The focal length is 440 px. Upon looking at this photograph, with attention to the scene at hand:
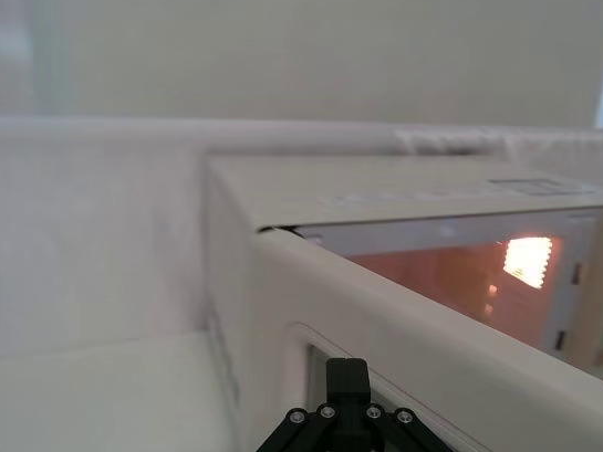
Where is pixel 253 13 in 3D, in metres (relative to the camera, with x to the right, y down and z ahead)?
(-0.068, -0.303, 0.618)

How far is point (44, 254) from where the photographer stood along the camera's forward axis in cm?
53.9

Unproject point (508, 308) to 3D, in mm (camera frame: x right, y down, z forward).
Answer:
(230, 92, 480)

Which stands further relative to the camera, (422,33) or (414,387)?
(422,33)

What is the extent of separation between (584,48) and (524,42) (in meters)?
0.181

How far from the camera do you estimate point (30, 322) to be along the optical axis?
22.10 inches

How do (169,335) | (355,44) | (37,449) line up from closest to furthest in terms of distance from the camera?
(37,449)
(169,335)
(355,44)

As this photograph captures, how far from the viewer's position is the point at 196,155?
0.550m

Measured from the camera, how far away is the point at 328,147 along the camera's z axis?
23.73 inches

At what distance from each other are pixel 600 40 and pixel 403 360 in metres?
1.032

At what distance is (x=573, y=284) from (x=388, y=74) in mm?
453

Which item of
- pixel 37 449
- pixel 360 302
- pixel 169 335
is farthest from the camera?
pixel 169 335

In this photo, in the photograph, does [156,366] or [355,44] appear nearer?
[156,366]

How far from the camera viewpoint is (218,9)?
0.600m

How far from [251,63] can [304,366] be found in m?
0.493

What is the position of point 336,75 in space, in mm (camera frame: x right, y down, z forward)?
(57, -241, 694)

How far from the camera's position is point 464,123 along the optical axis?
82.5 cm

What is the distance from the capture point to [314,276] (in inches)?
9.85

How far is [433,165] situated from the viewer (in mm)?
572

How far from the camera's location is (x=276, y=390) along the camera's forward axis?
0.302 meters

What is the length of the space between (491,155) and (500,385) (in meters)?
0.607

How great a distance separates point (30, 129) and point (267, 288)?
0.367m

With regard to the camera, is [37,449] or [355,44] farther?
[355,44]
